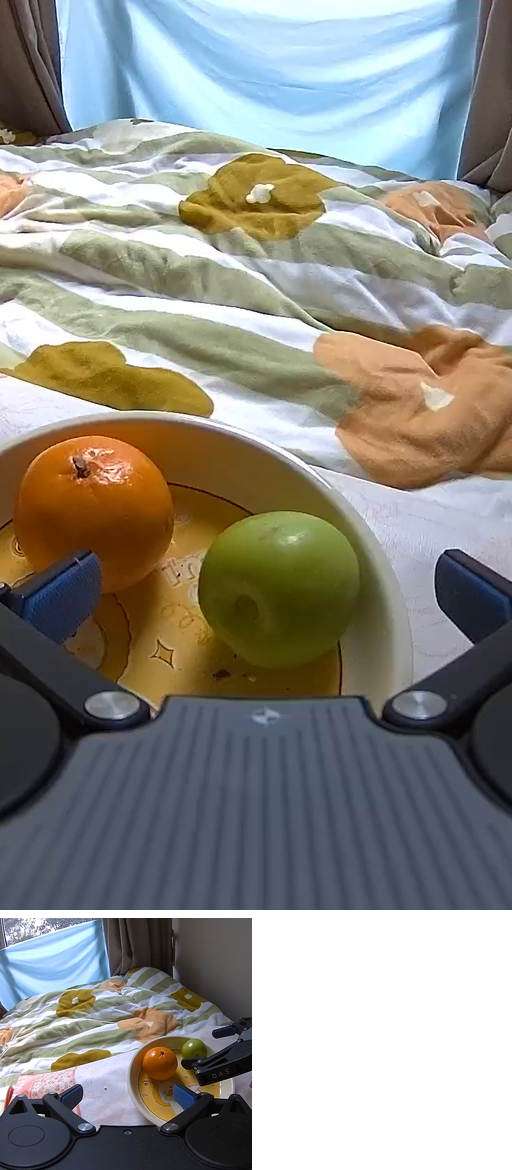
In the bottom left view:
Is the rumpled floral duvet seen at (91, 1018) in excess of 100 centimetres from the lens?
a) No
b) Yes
a
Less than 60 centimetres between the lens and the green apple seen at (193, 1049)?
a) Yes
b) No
a
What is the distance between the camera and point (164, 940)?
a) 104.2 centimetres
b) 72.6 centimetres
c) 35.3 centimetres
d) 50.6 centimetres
a
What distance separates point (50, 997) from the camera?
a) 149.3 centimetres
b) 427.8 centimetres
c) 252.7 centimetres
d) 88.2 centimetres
d
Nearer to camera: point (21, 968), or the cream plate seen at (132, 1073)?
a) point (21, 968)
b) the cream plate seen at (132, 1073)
b
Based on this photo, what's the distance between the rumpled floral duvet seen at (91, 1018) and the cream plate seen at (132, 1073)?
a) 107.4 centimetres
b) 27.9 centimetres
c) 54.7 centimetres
c
